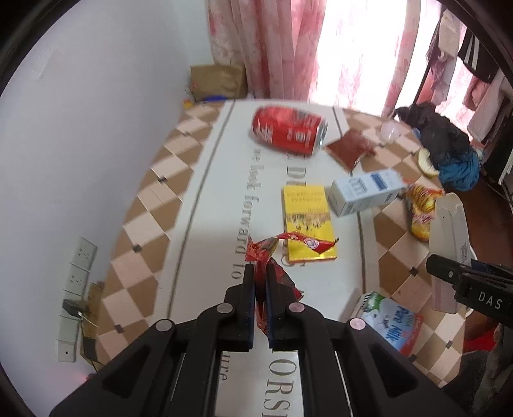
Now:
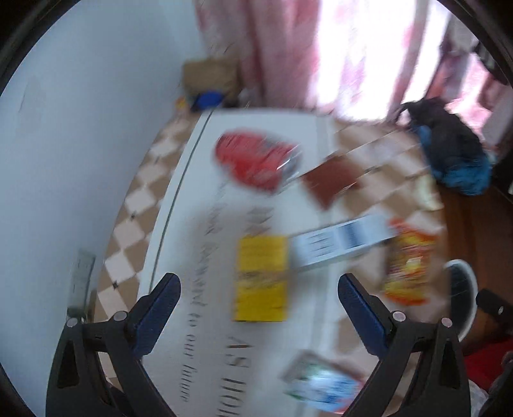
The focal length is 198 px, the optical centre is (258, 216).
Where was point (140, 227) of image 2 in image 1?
[169, 189]
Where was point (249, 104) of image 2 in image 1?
hidden
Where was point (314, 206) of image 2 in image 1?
[339, 167]
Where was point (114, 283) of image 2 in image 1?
[136, 246]
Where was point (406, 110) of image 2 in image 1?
[398, 115]
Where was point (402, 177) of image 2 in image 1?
[405, 152]
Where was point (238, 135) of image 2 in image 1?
[275, 107]
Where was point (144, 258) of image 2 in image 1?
[175, 217]
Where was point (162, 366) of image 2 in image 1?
hidden
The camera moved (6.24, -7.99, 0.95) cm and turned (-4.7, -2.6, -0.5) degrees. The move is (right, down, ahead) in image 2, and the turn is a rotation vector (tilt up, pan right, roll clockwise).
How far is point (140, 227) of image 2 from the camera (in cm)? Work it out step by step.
Same point in image 1: (169, 189)
Lens distortion: too large to triangulate
Estimated depth ≈ 25.9 cm
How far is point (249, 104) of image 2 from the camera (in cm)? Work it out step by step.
Same point in image 1: hidden, so can't triangulate
Estimated depth ≈ 80.9 cm
